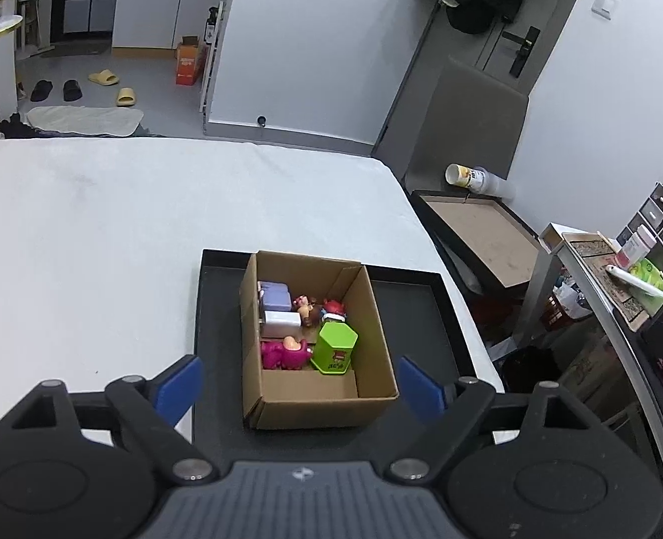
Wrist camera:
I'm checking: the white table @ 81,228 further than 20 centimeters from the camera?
yes
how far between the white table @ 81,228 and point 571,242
81.5 centimeters
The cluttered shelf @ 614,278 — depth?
51.8 centimeters
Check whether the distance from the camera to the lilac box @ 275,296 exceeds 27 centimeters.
yes
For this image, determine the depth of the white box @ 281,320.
46.6 centimeters
